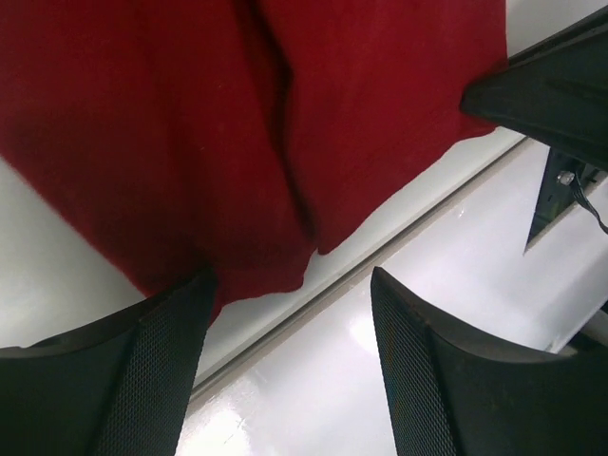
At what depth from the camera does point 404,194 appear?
202mm

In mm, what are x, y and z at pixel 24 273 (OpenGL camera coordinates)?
(-85, -13, -112)

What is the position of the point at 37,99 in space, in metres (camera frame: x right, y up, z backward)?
(-0.065, 0.032, -0.090)

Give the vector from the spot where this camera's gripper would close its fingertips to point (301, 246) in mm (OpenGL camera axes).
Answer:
(5, 11, -3)

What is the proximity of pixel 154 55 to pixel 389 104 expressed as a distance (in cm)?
9.2

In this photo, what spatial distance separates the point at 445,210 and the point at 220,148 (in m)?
0.156

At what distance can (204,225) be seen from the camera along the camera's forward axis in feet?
0.414

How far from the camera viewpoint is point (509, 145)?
0.245 meters

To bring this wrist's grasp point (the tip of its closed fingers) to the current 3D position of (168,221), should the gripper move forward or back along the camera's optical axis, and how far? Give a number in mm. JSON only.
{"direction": "back", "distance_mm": 28}

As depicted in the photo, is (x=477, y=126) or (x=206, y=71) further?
(x=477, y=126)

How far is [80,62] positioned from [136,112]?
0.017 meters

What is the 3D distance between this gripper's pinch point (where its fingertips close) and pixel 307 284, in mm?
43

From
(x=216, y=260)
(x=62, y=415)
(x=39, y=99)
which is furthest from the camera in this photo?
(x=216, y=260)

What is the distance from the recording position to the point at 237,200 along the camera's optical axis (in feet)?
0.414

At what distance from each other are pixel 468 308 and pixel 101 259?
0.299 metres

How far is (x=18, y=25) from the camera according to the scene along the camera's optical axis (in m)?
0.082

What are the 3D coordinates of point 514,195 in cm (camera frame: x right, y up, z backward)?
(15.5, 2.7, -27.2)

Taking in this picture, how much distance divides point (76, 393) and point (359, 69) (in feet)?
0.397

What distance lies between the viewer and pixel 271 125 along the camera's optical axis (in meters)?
0.123

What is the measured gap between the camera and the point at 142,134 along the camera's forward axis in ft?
0.341

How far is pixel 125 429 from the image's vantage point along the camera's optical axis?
0.257 ft

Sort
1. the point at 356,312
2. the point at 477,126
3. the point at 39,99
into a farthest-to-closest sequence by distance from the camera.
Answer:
the point at 356,312 → the point at 477,126 → the point at 39,99

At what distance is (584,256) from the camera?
0.480 m

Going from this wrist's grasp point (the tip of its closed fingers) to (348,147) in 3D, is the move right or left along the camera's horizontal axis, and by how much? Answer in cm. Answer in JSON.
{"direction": "right", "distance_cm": 2.3}

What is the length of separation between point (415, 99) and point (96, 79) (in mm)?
121

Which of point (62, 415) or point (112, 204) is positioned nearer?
point (62, 415)
